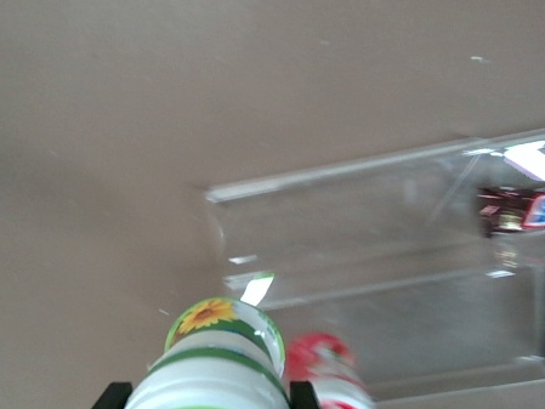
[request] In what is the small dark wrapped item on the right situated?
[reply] In the clear plastic tray
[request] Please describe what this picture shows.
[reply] A white and green container with a yellow flower design is between two black gripper tips, near a red and white container and a clear tray holding a dark wrapped item on a greyish-brown surface.
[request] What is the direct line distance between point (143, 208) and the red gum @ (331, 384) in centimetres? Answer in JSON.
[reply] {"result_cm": 23.4}
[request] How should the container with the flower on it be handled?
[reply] Grip its sides firmly but gently
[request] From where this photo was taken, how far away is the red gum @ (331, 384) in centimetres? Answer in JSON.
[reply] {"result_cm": 27.0}
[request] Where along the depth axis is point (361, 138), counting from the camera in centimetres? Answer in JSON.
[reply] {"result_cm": 40.7}
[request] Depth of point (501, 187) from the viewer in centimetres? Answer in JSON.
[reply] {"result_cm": 37.6}
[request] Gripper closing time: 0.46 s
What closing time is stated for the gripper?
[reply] The stated gripper closing time is 0.46 s.
